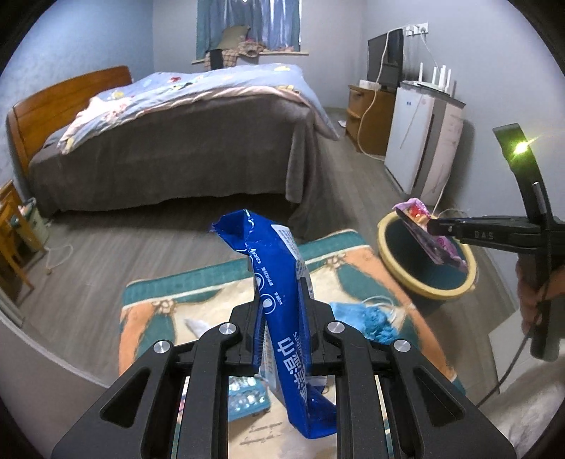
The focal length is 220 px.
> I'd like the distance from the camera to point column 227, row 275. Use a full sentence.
Looking through the camera, point column 227, row 275 is about 377 millimeters away.
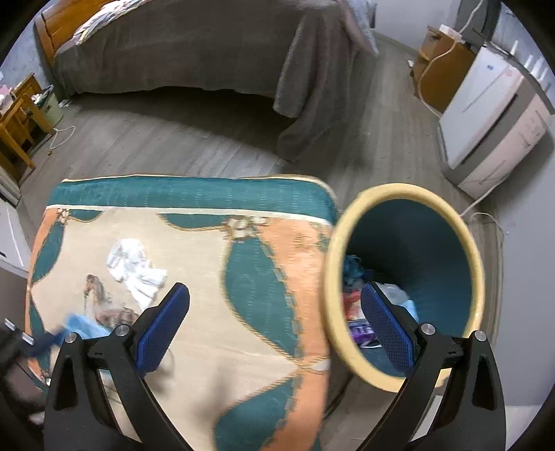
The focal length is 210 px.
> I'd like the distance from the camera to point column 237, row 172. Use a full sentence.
Looking through the camera, point column 237, row 172 is about 558 millimeters away.
